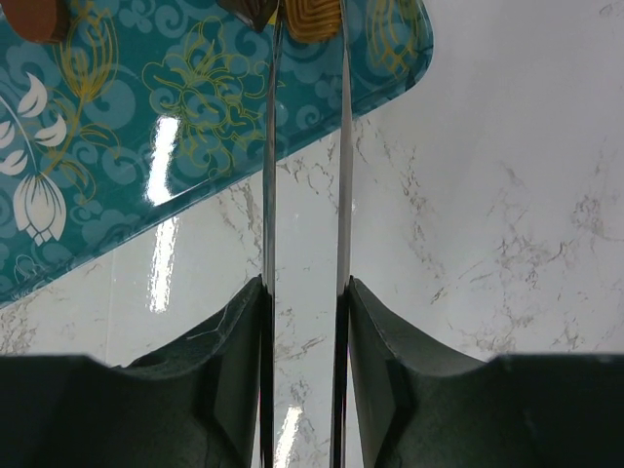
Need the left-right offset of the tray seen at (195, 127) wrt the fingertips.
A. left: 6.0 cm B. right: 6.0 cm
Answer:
A
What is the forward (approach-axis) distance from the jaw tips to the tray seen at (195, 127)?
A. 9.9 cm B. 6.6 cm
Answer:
A
